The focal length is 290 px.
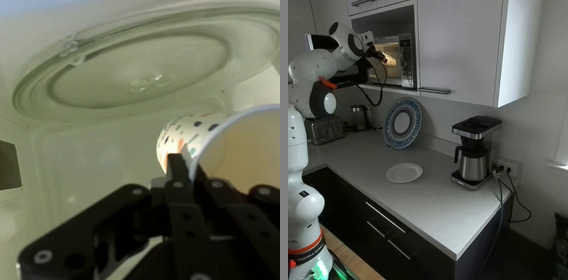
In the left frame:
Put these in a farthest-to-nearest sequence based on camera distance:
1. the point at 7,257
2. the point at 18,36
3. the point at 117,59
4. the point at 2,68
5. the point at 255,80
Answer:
the point at 255,80, the point at 7,257, the point at 117,59, the point at 2,68, the point at 18,36

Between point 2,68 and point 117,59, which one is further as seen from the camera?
point 117,59

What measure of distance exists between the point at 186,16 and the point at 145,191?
4.57 inches

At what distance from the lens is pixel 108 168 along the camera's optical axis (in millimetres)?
453

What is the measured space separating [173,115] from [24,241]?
292 mm

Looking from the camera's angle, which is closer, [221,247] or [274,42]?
[221,247]

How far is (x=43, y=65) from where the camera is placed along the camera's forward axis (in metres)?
0.203

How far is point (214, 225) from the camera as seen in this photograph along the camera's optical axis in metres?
0.113

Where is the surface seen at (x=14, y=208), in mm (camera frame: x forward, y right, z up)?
(297, -133, -72)

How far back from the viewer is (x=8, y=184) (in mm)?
292

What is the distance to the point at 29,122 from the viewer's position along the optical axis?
0.361 m

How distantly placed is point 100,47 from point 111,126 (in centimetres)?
27.0

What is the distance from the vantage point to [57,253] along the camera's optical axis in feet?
0.276

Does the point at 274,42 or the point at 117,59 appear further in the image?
the point at 274,42

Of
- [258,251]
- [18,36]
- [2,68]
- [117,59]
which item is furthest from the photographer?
[117,59]

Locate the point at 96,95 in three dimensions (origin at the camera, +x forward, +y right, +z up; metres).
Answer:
(0.302, -0.046, 0.048)

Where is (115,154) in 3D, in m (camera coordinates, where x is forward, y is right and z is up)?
(0.458, -0.040, -0.023)

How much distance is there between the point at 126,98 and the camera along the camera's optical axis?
0.343 metres

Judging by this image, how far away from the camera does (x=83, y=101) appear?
316mm

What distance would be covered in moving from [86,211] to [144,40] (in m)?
0.142

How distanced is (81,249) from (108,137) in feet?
1.231

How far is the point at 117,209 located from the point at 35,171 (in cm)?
33.3

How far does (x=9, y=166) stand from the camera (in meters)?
0.306
